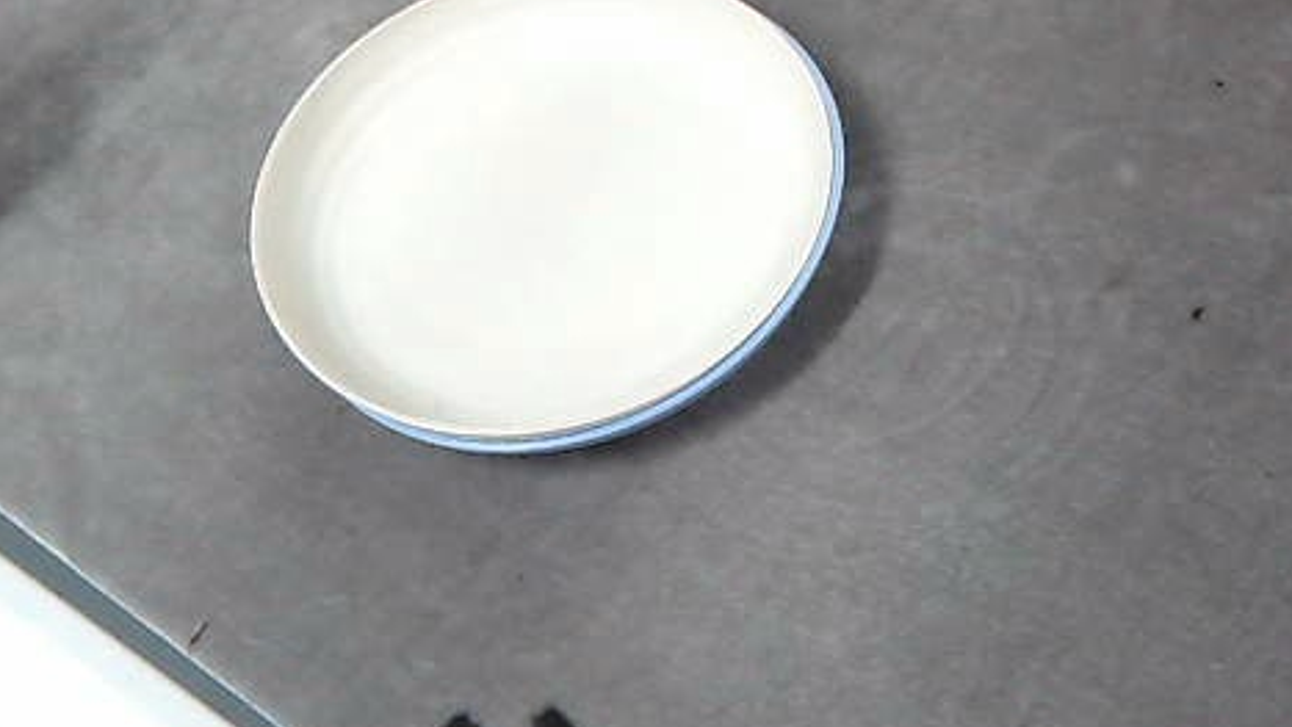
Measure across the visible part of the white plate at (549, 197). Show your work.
Physical size ≈ 19.9 cm
Edges: (284, 336), (813, 72)
Apparent size = sqrt((813 - 284)^2 + (336 - 72)^2) = 591 px
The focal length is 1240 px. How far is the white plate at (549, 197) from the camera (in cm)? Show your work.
Distance = focal length * physical size / apparent size = 1240 * 19.9 / 591 = 41.8 cm
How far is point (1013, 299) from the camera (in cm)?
38.7
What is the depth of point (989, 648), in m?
0.343
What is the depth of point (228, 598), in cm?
42.6
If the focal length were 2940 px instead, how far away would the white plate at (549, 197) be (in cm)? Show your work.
Distance = focal length * physical size / apparent size = 2940 * 19.9 / 591 = 99.0 cm
